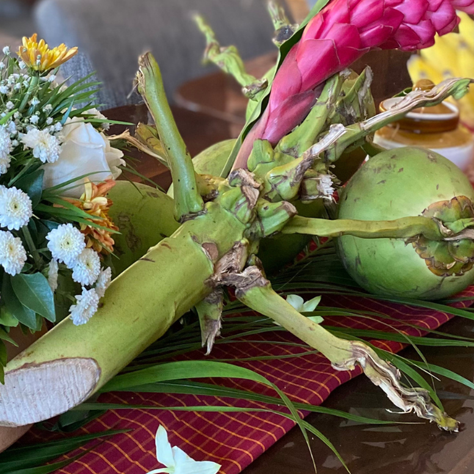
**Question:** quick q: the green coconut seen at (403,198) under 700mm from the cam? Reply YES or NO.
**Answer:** NO

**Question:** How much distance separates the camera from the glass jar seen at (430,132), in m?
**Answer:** 1.333m

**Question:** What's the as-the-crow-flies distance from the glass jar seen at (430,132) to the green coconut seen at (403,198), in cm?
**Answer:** 30.2cm

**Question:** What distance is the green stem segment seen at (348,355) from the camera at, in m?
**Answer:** 0.939m

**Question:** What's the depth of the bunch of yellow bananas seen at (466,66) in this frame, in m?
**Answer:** 1.650m

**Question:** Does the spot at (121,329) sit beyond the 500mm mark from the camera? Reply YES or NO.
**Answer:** YES

